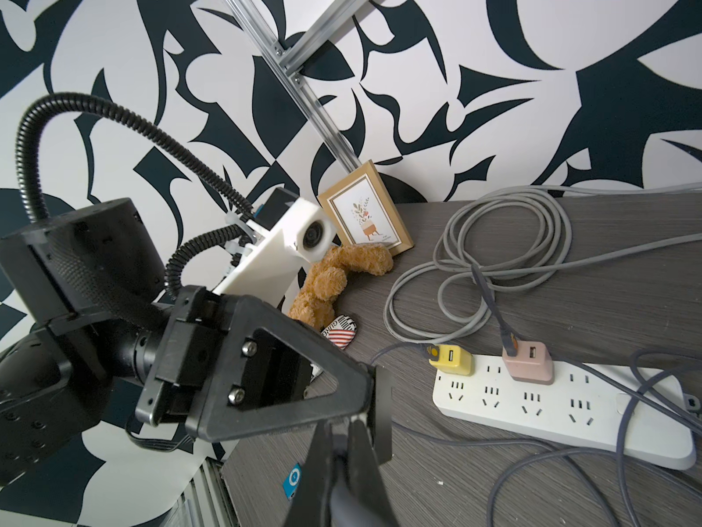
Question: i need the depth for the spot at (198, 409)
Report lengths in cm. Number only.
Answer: 14

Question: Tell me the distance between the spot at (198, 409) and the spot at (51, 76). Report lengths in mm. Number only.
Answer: 597

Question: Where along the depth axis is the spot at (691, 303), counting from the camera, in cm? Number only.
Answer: 32

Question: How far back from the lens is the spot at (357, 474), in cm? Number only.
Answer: 7

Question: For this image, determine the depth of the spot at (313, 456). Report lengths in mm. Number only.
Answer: 76

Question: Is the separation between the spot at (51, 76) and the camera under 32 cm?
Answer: no

